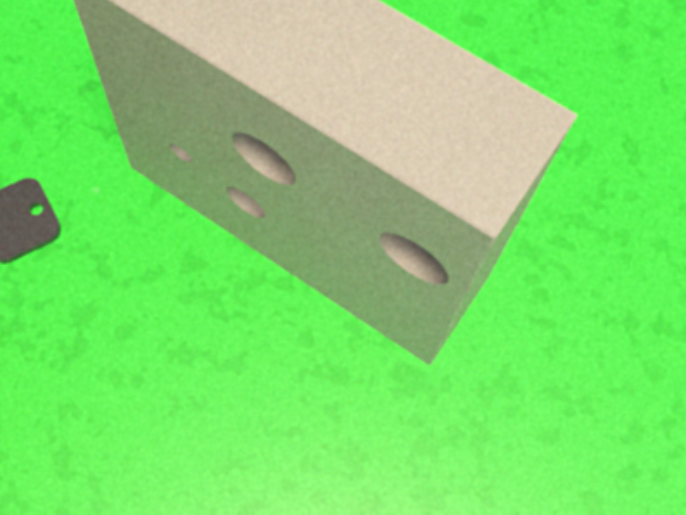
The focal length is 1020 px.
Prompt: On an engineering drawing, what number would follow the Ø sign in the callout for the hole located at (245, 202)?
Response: 1.3 cm

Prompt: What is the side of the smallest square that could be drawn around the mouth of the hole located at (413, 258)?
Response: 1.9 cm

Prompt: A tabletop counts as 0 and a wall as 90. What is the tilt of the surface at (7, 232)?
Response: 0°

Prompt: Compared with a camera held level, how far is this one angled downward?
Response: 70°

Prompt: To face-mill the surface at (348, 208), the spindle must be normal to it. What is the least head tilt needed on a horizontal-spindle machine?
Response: 0°

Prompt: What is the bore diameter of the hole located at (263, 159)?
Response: 1.8 cm

